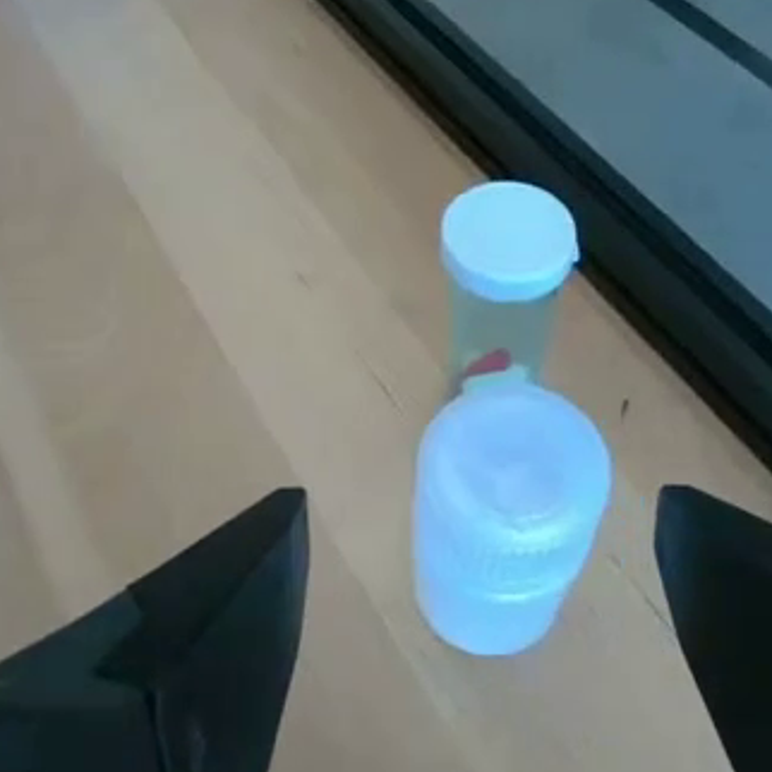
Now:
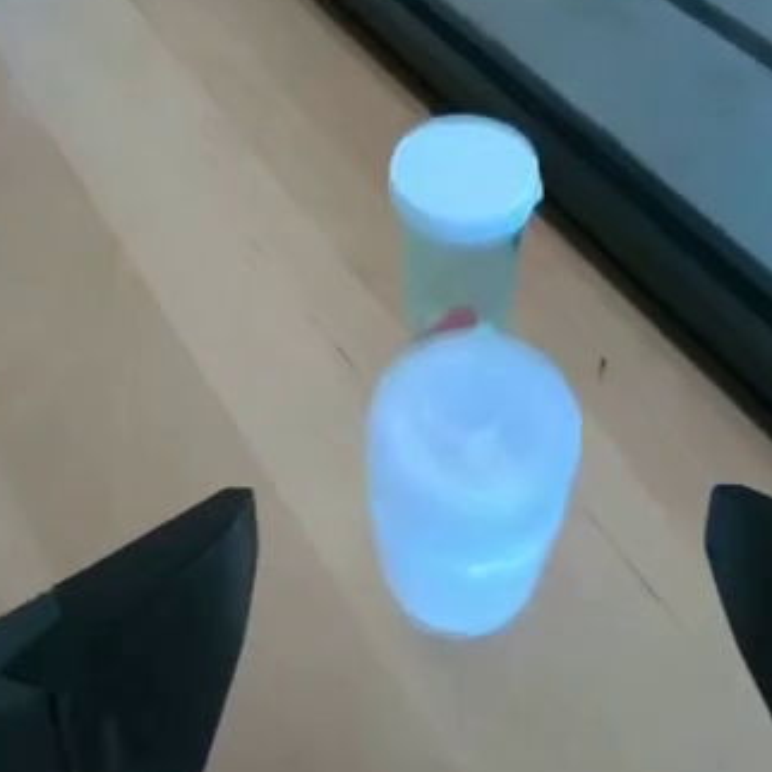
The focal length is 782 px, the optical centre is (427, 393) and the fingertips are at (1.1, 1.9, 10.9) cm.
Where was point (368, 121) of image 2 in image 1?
[403, 156]
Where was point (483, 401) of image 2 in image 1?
[521, 447]
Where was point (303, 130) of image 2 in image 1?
[346, 168]
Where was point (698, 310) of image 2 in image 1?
[716, 358]
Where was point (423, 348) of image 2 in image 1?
[469, 399]
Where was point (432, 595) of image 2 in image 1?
[464, 619]
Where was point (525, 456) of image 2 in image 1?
[556, 498]
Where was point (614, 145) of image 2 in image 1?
[639, 197]
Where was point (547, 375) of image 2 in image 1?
[582, 426]
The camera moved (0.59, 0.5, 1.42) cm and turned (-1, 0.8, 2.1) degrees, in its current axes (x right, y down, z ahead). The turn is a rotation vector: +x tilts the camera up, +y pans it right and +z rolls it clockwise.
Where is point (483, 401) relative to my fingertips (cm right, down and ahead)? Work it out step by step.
Same point in image 1: (521, 447)
Lens distortion: small
Corrected for the turn = (521, 447) rotated by (1, -0.8, -2.1) degrees = (512, 430)
Parallax in x = 512 - 483 = 29 px
Pixels from centre = 512 - 427 = 85 px
Depth = (focal length * move right - pixels from centre * move ahead) / parallax = (782 * 0.59 - 85 * 1.42) / 29 = (461.38 - 120.7) / 29 = 340.68 / 29 = 11.7 cm
Right of the camera = (x - centre x) * depth / focal length = (483 - 427) * 11.7 / 782 = 0.8 cm
Down from the camera = (y - centre y) * depth / focal length = (401 - 393) * 11.7 / 782 = 0.1 cm
From the fingertips = (right, down, depth) - fingertips = (0.8, 0.1, 11.7) - (1.1, 1.9, 10.9) = (-0.3, -1.8, 0.8) cm
Between the fingers? maybe
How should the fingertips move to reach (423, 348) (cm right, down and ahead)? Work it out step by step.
Same point in image 1: (469, 399)
Lens distortion: small
Corrected for the turn = (469, 399) rotated by (1, -0.8, -2.1) degrees = (458, 384)
Parallax in y = 384 - 348 = 36 px
Pixels from centre = 384 - 393 = -9 px
Depth = (focal length * move down - pixels from centre * move ahead) / parallax = (782 * 0.5 - (-9) * 1.42) / 36 = (391 - (-12.78)) / 36 = 403.78 / 36 = 11.2 cm
Right of the camera = (x - centre x) * depth / focal length = (423 - 427) * 11.2 / 782 = -0.1 cm
Down from the camera = (y - centre y) * depth / focal length = (348 - 393) * 11.2 / 782 = -0.6 cm
From the fingertips = (right, down, depth) - fingertips = (-0.1, -0.6, 11.2) - (1.1, 1.9, 10.9) = (-1.2, -2.5, 0.3) cm
Between the fingers? no
